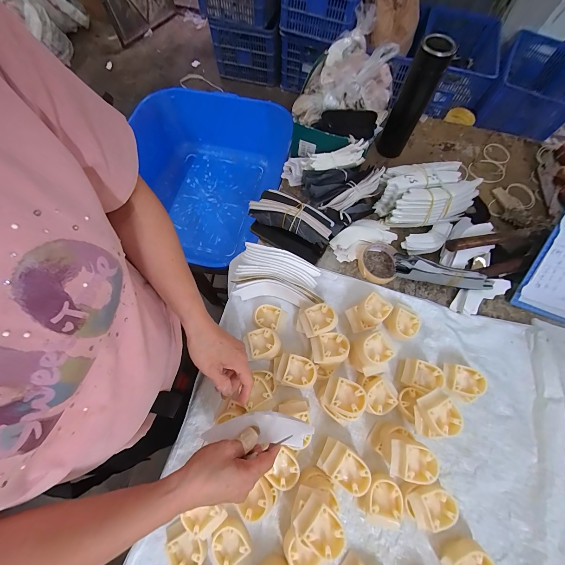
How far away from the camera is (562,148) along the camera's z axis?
59.8cm

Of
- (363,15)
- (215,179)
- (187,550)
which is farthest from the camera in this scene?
(215,179)

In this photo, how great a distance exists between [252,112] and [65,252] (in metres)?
0.873

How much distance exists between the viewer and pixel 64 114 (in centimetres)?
18.3

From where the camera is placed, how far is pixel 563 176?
1.949ft

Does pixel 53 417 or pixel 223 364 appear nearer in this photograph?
pixel 53 417

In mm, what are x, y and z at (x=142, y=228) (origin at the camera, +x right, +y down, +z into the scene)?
(-163, -63, 304)

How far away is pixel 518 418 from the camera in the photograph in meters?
0.449

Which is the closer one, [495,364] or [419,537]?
[419,537]

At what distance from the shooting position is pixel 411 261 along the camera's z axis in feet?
1.666

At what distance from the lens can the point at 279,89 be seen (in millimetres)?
1716

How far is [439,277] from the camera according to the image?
0.507 meters

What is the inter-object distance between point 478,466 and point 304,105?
0.728 meters

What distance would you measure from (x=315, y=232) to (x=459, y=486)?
1.591 feet

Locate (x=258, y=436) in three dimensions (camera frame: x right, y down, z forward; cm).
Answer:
(-3.2, 20.0, 33.9)

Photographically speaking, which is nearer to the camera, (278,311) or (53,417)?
(53,417)

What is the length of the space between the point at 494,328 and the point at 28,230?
0.670 metres

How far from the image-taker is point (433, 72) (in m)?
0.501

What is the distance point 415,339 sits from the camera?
19.77 inches

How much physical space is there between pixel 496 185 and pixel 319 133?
0.469m

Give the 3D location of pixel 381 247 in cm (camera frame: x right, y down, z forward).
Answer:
(21.1, -7.4, 55.8)

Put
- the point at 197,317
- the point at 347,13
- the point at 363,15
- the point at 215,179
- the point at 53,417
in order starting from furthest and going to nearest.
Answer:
the point at 347,13 → the point at 215,179 → the point at 363,15 → the point at 197,317 → the point at 53,417

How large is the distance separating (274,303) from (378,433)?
285 millimetres
